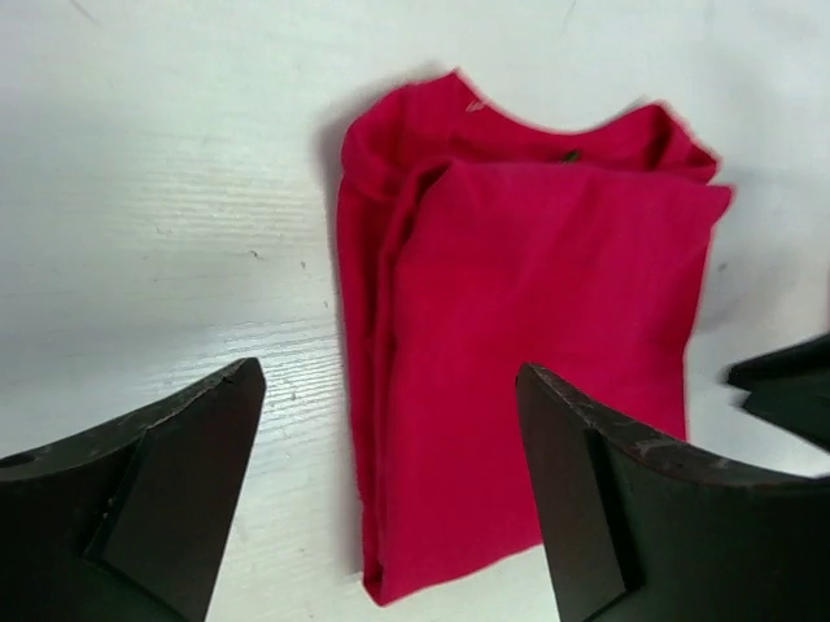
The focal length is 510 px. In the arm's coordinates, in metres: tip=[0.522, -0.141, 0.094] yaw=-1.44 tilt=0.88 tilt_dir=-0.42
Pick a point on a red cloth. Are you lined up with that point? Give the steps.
Red cloth: at (494, 255)
Where the gripper would land if lowered straight down: (305, 334)
Offset right in the picture ≈ 0.075 m
Offset up in the picture ≈ 0.031 m
Picture right, in the arm's axes = (cos(yaw), sin(yaw)) = (cos(-1.44), sin(-1.44)) = (0.130, -0.991)
Picture up, in the arm's axes = (-sin(yaw), cos(yaw)) = (0.991, 0.130)
Move = offset right × picture right + offset up × picture up = 0.075 × (0.130, -0.991) + 0.031 × (0.991, 0.130) = (0.040, -0.070) m
New position = tip + move = (0.522, -0.141) + (0.040, -0.070) = (0.562, -0.211) m
Distance to move = √(0.040² + (-0.070)²) = 0.081 m
Lined up (within 0.02 m)? 0.081 ≥ 0.02, so no
